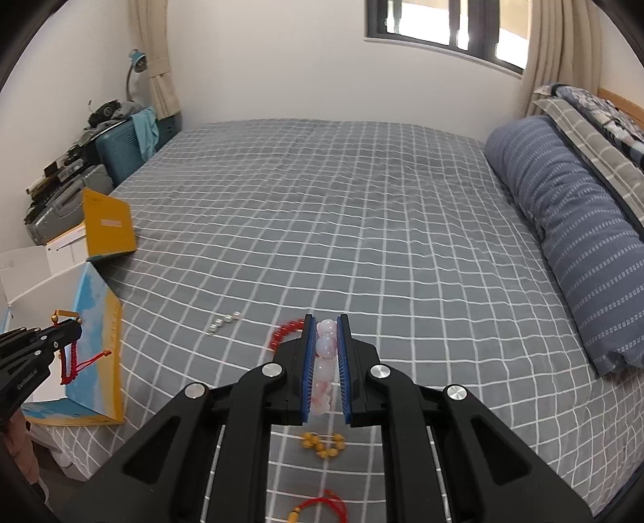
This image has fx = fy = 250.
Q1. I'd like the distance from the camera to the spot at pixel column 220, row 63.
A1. Roughly 81.0cm.

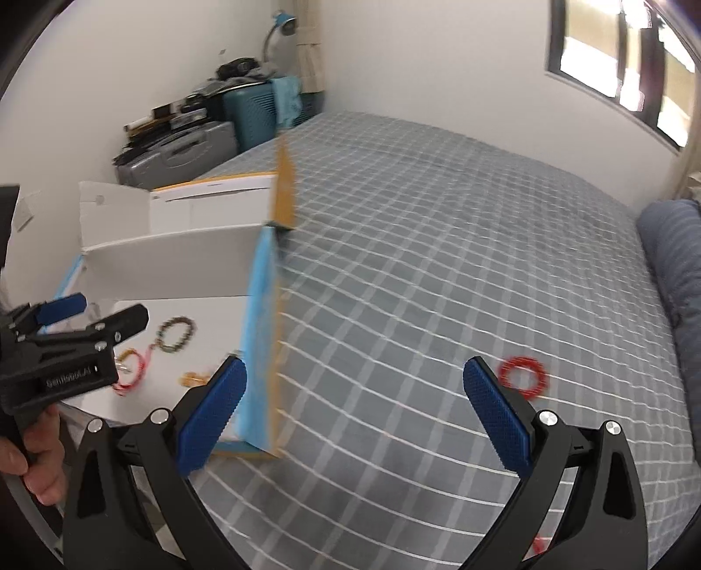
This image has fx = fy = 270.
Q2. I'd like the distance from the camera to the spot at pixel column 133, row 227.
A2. Roughly 40.3cm.

